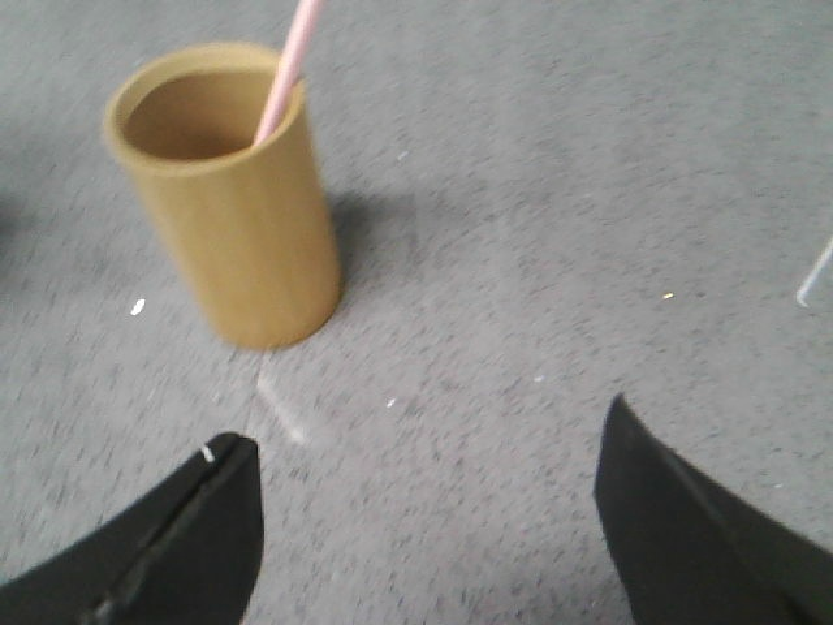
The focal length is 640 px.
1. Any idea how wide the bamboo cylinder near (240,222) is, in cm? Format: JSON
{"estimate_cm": 7.6}
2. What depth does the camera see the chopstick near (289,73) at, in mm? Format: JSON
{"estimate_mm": 263}
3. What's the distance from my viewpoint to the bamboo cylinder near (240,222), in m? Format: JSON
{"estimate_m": 0.269}
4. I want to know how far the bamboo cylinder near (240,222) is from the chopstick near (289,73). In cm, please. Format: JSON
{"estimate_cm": 6.4}
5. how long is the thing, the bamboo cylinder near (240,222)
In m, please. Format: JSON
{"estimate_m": 0.149}
